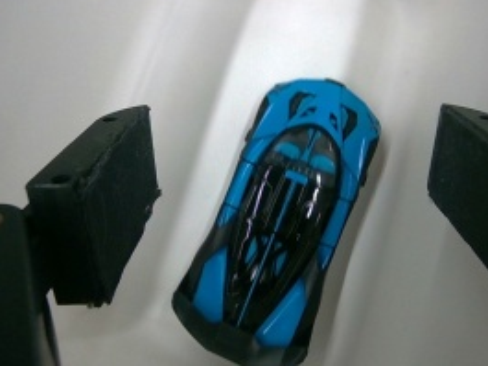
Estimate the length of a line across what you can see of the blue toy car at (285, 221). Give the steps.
True size ≈ 6.1 cm
Edge pixels: (223, 200), (338, 239)
Size in pixels = √((338 - 223)² + (239 - 200)²) = 121 px
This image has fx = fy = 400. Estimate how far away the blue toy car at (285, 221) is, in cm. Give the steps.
Distance from the camera = focal length · true size / size in pixels = 400 · 6.1 / 121 = 20.2 cm
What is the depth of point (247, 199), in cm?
19.9
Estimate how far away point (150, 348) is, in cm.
22.2
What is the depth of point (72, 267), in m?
0.076
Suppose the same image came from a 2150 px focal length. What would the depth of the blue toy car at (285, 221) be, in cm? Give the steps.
Distance from the camera = focal length · true size / size in pixels = 2150 · 6.1 / 121 = 108.4 cm
